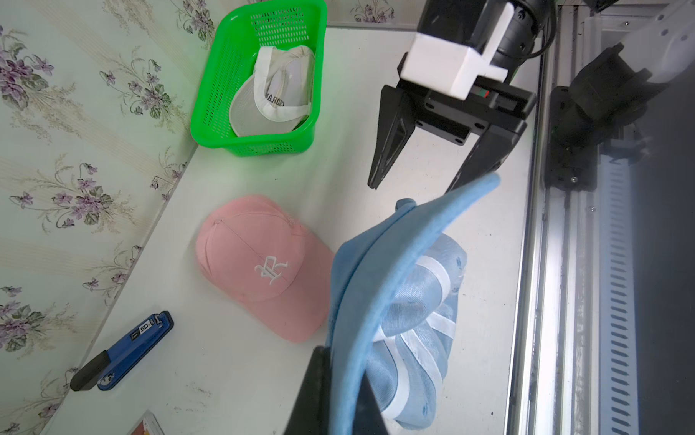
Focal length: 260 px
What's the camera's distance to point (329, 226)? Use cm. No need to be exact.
49 cm.
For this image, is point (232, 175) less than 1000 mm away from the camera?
Yep.
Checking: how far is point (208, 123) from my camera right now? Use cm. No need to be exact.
53 cm.
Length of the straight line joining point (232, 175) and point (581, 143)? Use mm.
656 mm.
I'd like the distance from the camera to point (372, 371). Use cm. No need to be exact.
11 cm.
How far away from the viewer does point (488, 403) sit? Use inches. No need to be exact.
15 in.
